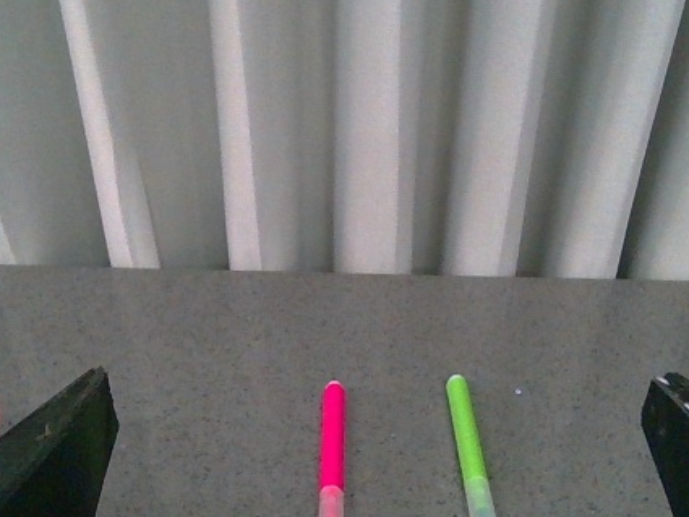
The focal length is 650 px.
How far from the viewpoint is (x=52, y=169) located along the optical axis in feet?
2.082

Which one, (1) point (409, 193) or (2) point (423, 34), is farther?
(1) point (409, 193)

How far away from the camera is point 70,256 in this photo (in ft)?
2.267

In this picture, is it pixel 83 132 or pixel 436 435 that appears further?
pixel 83 132

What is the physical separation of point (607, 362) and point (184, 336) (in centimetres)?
35.4

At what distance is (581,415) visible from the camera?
18.91 inches

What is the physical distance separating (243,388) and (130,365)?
0.099 metres

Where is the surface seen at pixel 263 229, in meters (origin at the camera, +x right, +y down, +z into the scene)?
(-0.080, -0.029, 0.630)

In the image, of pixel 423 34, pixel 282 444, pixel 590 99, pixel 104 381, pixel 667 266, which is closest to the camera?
pixel 104 381

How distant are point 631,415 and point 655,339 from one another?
11.1 centimetres

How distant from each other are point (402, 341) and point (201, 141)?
0.894ft

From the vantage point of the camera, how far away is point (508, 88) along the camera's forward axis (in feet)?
1.819

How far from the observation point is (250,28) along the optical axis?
20.62 inches

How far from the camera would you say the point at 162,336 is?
554 mm

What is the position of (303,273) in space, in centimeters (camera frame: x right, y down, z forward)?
(-4.1, 1.4, 64.8)

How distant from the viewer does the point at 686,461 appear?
9.1 cm

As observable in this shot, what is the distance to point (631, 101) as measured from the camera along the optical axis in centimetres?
55.1

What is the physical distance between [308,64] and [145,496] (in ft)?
1.270

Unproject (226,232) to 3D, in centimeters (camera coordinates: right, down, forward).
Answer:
(-12.0, -2.6, 64.6)

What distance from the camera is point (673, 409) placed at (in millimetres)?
94

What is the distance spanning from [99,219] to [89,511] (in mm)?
631

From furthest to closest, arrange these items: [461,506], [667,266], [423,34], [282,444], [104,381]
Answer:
[667,266] → [423,34] → [282,444] → [461,506] → [104,381]

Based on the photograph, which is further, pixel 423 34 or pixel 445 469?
pixel 423 34
